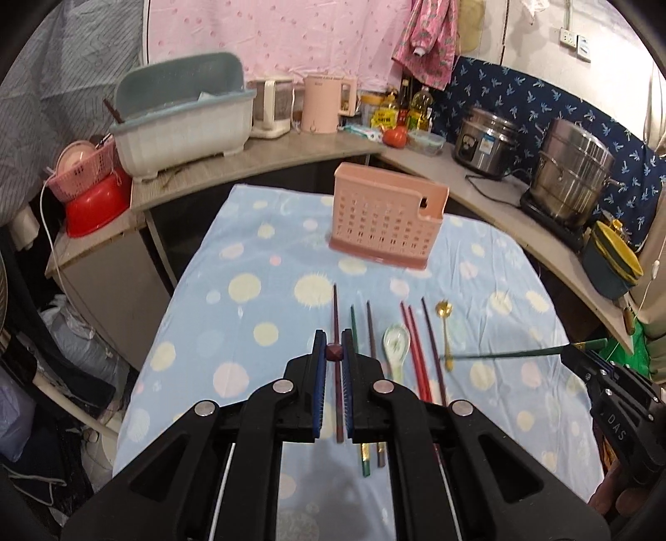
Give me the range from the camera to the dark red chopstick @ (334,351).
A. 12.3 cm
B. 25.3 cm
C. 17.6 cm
A.
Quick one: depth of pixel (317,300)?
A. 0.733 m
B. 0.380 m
B.
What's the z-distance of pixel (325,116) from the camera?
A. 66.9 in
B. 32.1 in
B.
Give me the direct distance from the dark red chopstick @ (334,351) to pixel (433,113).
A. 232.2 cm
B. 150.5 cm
B.
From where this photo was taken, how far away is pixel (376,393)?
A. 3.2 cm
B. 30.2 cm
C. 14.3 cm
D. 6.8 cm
D.
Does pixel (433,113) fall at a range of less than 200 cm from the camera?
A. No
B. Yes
B.
